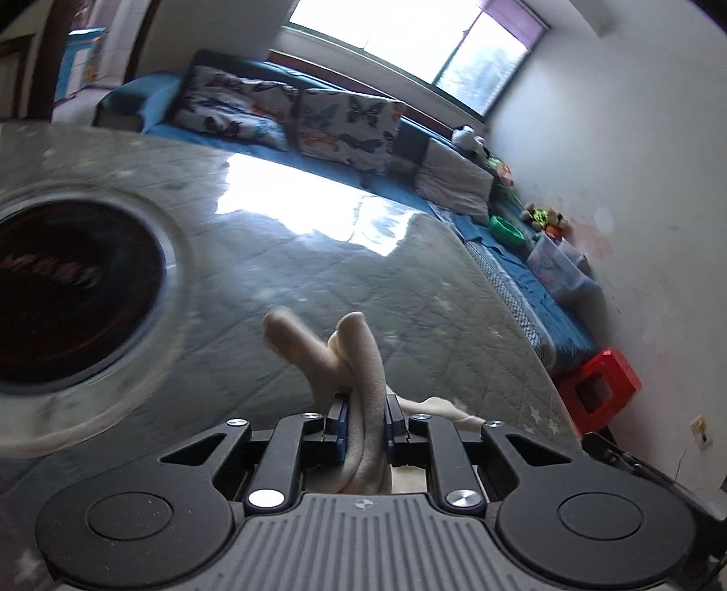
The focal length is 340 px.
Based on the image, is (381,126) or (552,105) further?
(552,105)

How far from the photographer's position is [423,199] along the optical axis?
1934 mm

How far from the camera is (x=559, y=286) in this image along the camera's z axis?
174.7 cm

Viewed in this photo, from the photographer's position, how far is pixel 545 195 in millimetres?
2156

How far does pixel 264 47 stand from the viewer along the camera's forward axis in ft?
4.537

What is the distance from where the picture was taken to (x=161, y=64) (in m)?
1.206

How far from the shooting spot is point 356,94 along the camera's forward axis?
158.1 centimetres

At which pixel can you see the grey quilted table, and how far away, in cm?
[409,291], 40.9 cm

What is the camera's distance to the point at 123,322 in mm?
199

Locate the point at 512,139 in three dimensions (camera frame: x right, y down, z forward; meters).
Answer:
(1.280, -1.584, 2.438)

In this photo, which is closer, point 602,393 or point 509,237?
point 602,393

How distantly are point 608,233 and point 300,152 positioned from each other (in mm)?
1920

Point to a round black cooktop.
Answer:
(68,295)

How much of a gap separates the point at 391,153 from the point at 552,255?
1178mm

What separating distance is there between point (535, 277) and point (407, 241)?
168.2 centimetres

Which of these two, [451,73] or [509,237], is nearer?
[509,237]

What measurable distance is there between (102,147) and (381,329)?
0.466 metres

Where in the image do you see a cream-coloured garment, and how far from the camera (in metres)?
(363,363), 0.150 metres

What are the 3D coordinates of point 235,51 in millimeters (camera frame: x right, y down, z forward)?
(-732, -1519, 1339)

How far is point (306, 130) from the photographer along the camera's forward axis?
1.618 m
